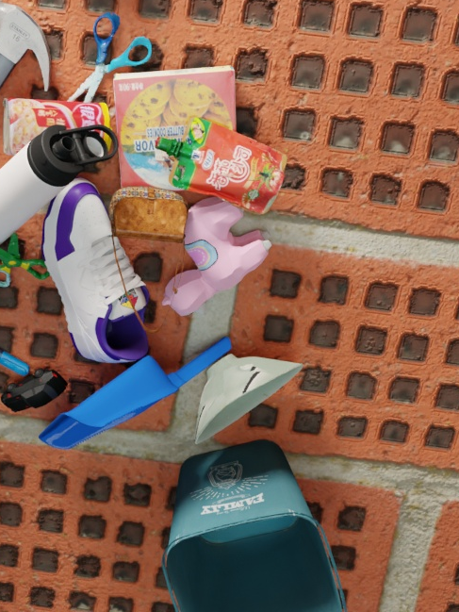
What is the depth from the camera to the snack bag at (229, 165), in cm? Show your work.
Edge pixels: (156, 142), (283, 182)
Actual size parallel to the image plane ≈ 15.6 cm
Size in the image = √((283 - 156)² + (182 - 142)²) = 133 px
Focal length ≈ 860 px
Distance from the camera = focal length · actual size / size in the image = 860 · 15.6 / 133 = 100.9 cm
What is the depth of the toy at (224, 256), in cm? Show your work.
Edge pixels: (172, 308), (259, 231)
Actual size parallel to the image plane ≈ 14.6 cm
Size in the image = √((259 - 172)² + (308 - 231)²) = 116 px
Distance from the camera = focal length · actual size / size in the image = 860 · 14.6 / 116 = 108.2 cm
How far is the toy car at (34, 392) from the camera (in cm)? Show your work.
Edge pixels: (5, 405), (61, 375)
Actual size parallel to the image plane ≈ 8.5 cm
Size in the image = √((61 - 5)² + (405 - 375)²) = 64 px
Distance from the camera = focal length · actual size / size in the image = 860 · 8.5 / 64 = 114.2 cm
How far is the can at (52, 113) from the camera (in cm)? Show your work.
Edge pixels: (3, 124), (110, 124)
Actual size parallel to the image plane ≈ 12.7 cm
Size in the image = 110 - 3 = 107 px
Distance from the camera = focal length · actual size / size in the image = 860 · 12.7 / 107 = 102.1 cm
